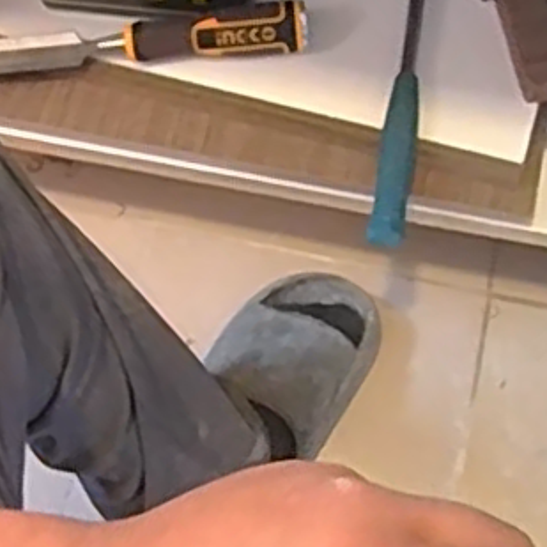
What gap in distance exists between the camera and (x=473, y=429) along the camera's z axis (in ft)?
2.680

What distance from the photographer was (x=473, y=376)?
2.739 feet

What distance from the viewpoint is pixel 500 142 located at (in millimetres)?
701

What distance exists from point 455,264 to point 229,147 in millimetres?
249

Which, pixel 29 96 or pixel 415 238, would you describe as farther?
pixel 415 238

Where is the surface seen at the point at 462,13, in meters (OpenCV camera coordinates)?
(0.141, -0.194, 0.737)

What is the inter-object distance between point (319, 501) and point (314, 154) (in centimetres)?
49.5

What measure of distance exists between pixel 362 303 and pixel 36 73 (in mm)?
314

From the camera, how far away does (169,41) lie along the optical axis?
28.58 inches

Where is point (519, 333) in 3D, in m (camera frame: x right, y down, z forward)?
(0.209, 0.051, 0.848)

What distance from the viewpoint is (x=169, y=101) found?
0.748 m

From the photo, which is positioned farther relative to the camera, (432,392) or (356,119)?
(432,392)

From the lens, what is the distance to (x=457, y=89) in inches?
28.28

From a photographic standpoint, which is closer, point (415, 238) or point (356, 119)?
point (356, 119)

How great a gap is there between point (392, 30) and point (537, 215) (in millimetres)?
171

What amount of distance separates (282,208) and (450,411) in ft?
0.769

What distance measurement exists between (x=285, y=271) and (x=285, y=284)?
33 millimetres

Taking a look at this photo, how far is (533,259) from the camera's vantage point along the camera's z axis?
0.870 meters

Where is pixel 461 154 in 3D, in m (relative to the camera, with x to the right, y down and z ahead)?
(0.133, -0.084, 0.703)

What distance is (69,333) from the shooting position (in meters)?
0.542

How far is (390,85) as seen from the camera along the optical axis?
0.707 m
